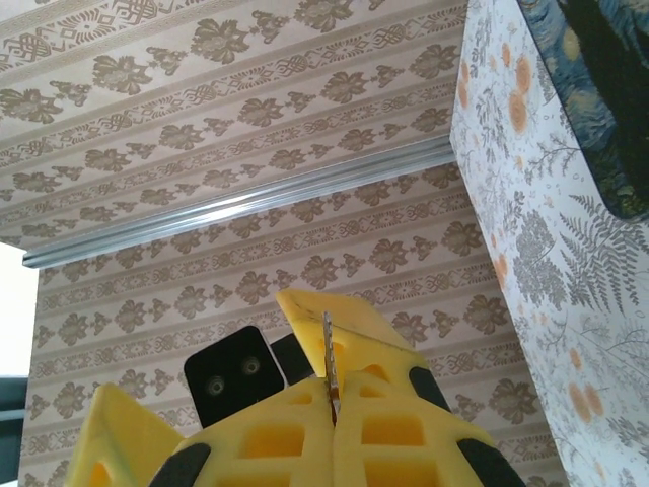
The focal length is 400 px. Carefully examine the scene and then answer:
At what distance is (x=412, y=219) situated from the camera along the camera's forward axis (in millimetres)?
760

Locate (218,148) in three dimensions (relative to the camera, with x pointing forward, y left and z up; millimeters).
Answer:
(677, 187, 162)

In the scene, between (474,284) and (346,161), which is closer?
(474,284)

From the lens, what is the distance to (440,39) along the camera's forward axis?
543 millimetres

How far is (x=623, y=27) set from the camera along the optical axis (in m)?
0.117

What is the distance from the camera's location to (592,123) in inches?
5.66

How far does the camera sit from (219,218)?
840 millimetres

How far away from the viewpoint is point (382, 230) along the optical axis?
766 mm

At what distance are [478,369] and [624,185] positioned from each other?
1.926 ft

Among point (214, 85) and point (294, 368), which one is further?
point (214, 85)

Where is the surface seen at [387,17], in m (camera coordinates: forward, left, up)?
(0.495, -0.076, 0.284)

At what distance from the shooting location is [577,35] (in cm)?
13.9

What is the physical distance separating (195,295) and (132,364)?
18.3cm

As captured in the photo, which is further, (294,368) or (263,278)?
(263,278)

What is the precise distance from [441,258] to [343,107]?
12.60 inches

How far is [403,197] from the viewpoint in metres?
0.778

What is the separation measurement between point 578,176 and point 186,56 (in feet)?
1.497
